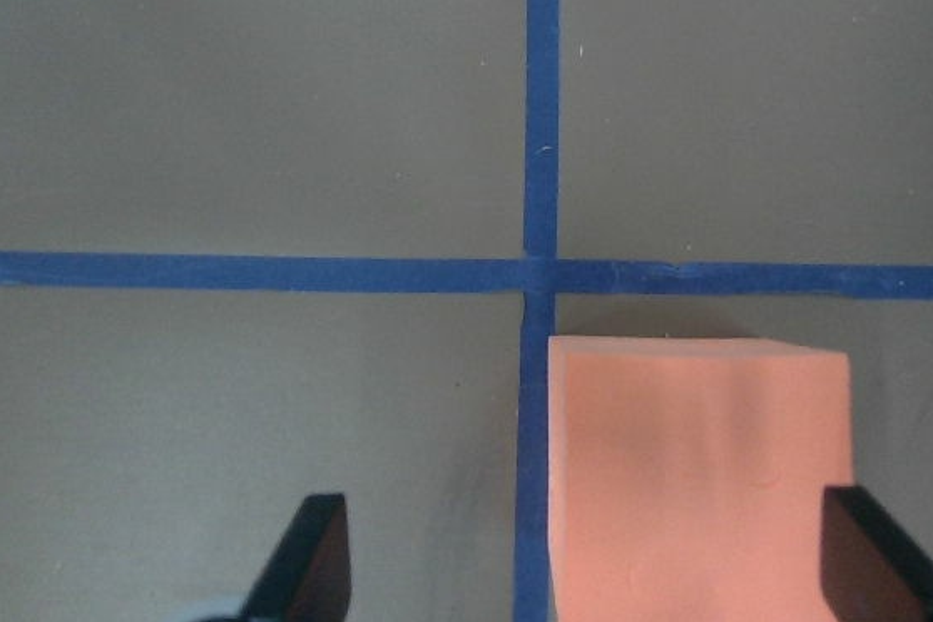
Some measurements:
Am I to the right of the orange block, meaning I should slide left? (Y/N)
N
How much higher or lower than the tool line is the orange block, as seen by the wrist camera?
Just 1.0 centimetres up.
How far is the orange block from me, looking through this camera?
That's 16.6 centimetres.
